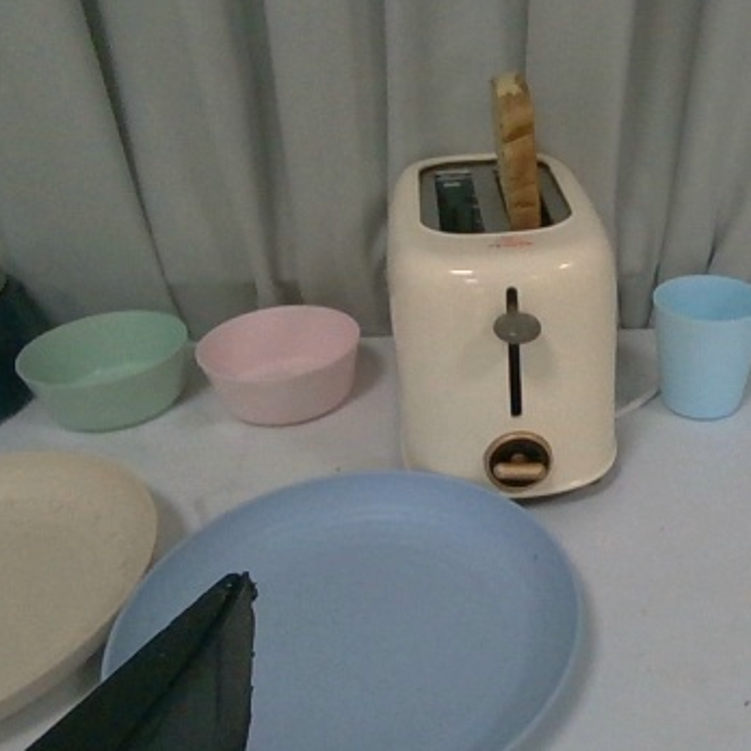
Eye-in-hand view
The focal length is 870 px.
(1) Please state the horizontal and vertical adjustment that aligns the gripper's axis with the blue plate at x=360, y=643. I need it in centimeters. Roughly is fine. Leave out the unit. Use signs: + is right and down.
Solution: -8, 26
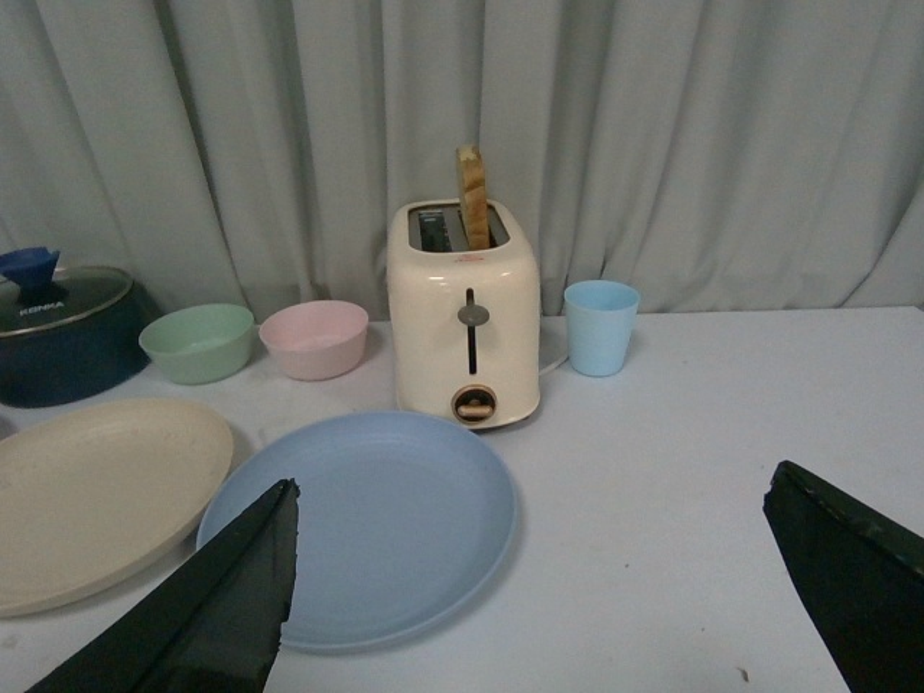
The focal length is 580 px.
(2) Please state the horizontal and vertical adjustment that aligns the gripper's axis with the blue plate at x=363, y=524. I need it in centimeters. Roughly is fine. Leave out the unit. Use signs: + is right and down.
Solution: -8, 26
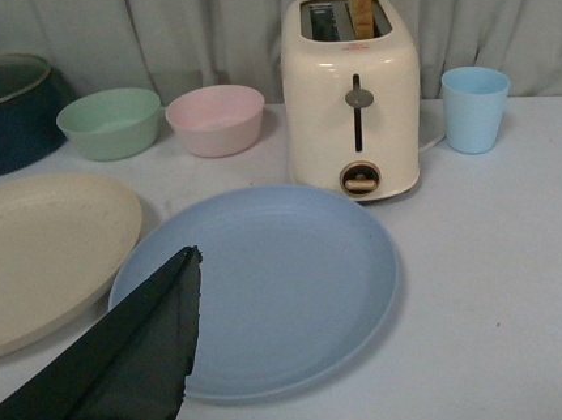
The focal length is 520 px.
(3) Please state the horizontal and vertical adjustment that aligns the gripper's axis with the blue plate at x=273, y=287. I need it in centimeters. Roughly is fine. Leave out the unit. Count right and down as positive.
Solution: -7, 26
